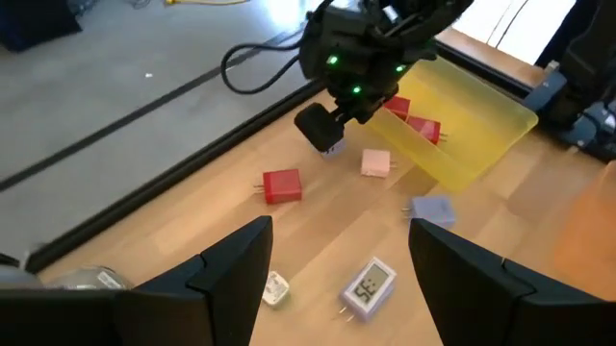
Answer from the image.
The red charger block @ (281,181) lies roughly 0.368 metres from the fingertips.
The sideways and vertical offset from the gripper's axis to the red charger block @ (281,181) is 0.056 metres to the left and 0.113 metres down.
